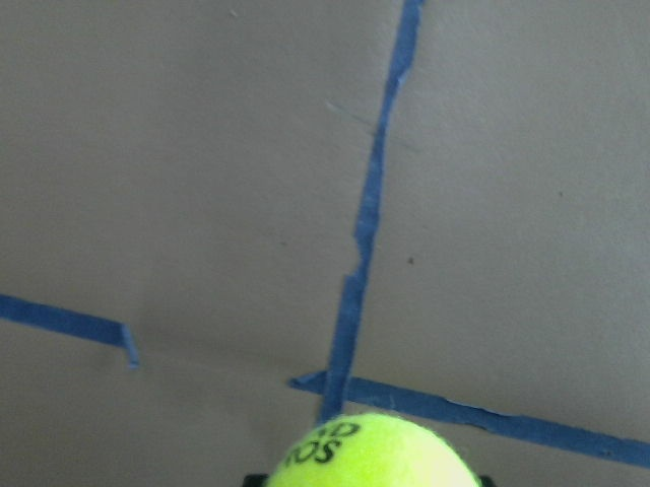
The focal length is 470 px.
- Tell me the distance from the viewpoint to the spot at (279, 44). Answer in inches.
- 8.7 inches.
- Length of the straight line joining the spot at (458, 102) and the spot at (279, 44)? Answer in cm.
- 8.8 centimetres.
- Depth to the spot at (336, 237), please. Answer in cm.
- 20.6 centimetres.
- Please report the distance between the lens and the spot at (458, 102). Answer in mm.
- 216 millimetres.
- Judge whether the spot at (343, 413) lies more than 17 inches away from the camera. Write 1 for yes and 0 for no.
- 0
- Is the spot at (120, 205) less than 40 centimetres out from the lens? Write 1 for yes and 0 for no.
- 1
